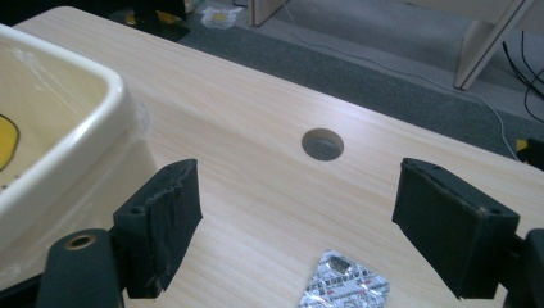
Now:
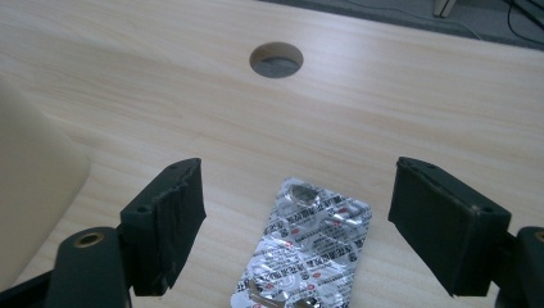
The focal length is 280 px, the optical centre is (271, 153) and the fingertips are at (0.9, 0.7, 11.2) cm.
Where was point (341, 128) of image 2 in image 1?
[370, 212]
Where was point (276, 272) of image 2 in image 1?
out of view
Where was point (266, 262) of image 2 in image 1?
out of view
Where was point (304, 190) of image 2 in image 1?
[340, 261]
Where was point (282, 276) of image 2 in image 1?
out of view
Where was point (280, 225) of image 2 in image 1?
[319, 285]
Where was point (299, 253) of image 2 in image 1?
out of view
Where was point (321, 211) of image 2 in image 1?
[351, 279]
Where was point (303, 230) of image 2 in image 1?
[336, 292]
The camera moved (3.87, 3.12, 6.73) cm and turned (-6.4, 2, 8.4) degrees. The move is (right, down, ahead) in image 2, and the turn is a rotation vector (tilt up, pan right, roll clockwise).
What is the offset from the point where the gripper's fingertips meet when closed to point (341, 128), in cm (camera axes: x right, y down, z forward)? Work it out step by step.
Same point in image 1: (370, 212)
Lens distortion: small
With the camera's turn undone = (370, 212) rotated by (6.4, -2, -8.4) degrees = (363, 166)
Parallax in y = 166 - 128 = 38 px
Pixels from centre = 166 - 153 = 13 px
Depth = (focal length · move down - pixels from centre · move ahead) / parallax = (280 · 3.12 - 13 · 6.73) / 38 = (873.6 - 87.49) / 38 = 786.11 / 38 = 20.7 cm
Right of the camera = (x - centre x) · depth / focal length = (341 - 271) · 20.7 / 280 = 5.2 cm
Down from the camera = (y - centre y) · depth / focal length = (128 - 153) · 20.7 / 280 = -1.8 cm
Offset = (right, down, depth) - fingertips = (5.2, -1.8, 20.7) - (0.9, 0.7, 11.2) = (4.3, -2.5, 9.5) cm
Would the fingertips close on that exact spot? no
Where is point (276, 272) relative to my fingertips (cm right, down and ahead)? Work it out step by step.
Same point in image 1: out of view, so can't triangulate
Depth ≈ 15.2 cm
Right of the camera = (x - centre x) · depth / focal length = (276 - 271) · 15.2 / 280 = 0.3 cm
Down from the camera = (y - centre y) · depth / focal length = (272 - 153) · 15.2 / 280 = 6.5 cm
Offset = (right, down, depth) - fingertips = (0.3, 6.5, 15.2) - (0.9, 0.7, 11.2) = (-0.6, 5.8, 4.0) cm
Would the fingertips close on that exact spot? no
